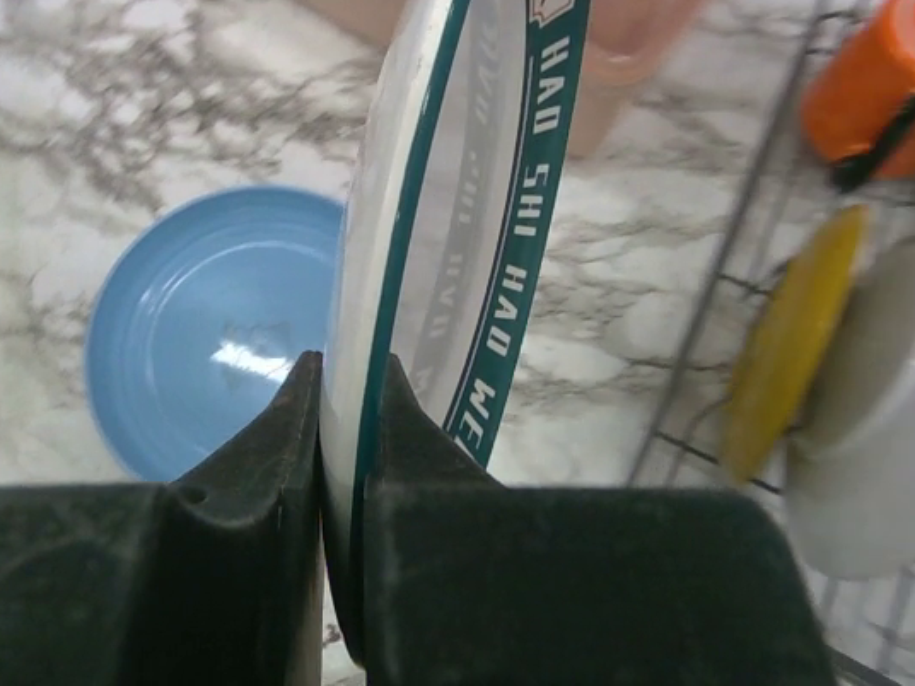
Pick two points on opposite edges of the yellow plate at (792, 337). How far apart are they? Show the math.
Physical size ≈ 13.2 cm
Opposite edges: (728, 471), (848, 207)
Apparent size = √((848 − 728)² + (471 − 207)²) = 290 px
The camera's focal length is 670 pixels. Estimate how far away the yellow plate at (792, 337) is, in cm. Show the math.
Depth = focal length × physical size ÷ apparent size = 670 × 13.2 ÷ 290 = 30.5 cm
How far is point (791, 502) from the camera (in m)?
0.30
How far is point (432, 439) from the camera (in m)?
0.09
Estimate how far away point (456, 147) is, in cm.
15.8
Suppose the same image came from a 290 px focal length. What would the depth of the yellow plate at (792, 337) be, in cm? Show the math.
Depth = focal length × physical size ÷ apparent size = 290 × 13.2 ÷ 290 = 13.2 cm
